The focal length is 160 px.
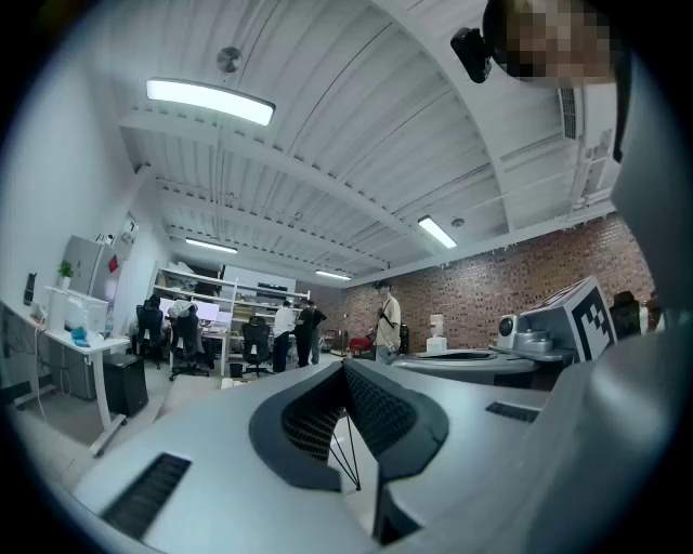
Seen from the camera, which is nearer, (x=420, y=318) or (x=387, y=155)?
(x=387, y=155)

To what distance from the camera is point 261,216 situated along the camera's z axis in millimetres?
2679

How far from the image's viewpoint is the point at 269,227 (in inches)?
109.68

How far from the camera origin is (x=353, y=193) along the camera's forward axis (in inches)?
80.44

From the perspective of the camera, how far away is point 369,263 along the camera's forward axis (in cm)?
431.2

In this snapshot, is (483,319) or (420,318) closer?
(483,319)

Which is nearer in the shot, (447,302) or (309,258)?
(447,302)

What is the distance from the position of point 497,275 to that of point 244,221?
4.680 m

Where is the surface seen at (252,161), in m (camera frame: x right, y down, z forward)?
(-1.132, -1.375, 1.597)

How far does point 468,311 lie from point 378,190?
8.940 ft

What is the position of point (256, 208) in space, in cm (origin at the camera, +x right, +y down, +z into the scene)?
(-151.3, -111.7, 244.4)

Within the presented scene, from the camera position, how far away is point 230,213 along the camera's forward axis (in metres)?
2.377

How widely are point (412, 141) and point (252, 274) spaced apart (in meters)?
6.144

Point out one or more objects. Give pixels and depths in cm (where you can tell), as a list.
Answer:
- brick wall (487,291): 245.8 cm
- marker cube (579,315)
- person (387,321)

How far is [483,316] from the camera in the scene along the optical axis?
2.426 metres

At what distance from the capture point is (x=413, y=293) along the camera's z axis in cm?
370.3

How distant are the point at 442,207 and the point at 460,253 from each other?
4.295 ft

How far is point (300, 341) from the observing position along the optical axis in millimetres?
3210
